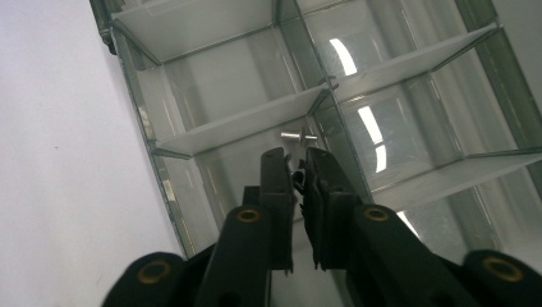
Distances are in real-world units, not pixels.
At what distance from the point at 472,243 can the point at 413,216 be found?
1.22 inches

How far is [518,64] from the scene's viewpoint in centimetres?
9.6

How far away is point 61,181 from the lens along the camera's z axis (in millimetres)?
136

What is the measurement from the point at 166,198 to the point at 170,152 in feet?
0.07

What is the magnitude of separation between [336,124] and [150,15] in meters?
0.08

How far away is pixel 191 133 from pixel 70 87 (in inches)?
3.56

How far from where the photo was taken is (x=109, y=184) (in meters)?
0.14

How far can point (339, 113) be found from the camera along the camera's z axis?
0.310ft

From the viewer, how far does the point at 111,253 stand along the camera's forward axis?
0.437 feet

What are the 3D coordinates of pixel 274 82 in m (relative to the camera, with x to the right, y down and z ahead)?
(0.002, -0.035, 0.138)

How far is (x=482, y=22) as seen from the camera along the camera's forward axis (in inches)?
3.98

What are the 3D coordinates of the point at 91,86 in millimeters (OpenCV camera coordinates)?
(-90, -34, 139)

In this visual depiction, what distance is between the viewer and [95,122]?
138 mm

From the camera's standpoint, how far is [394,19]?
14.0cm

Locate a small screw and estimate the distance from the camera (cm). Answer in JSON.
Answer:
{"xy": [297, 136], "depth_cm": 13.0}

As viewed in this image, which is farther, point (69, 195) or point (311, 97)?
point (69, 195)

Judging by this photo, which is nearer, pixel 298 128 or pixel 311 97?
pixel 311 97
